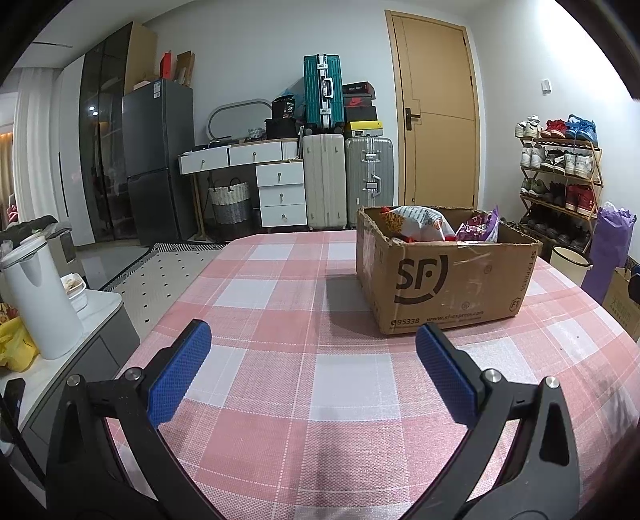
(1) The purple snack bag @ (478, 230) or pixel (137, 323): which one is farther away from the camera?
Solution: Pixel (137, 323)
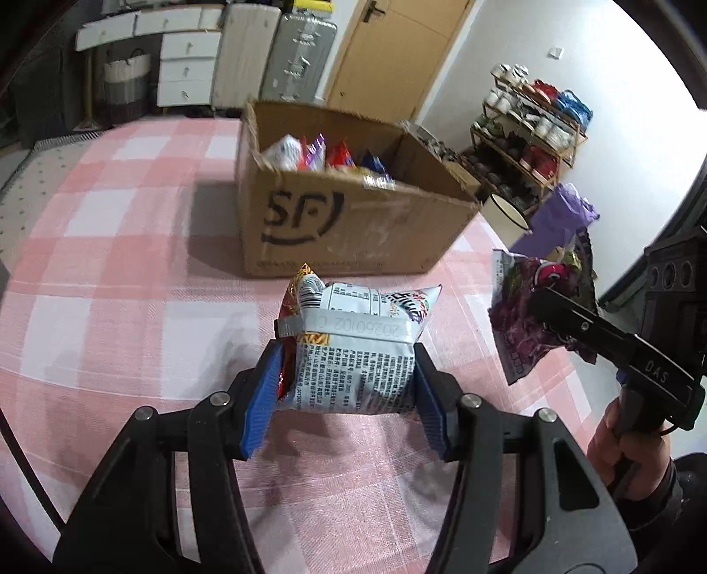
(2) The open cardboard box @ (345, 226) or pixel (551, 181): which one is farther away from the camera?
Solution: Pixel (551, 181)
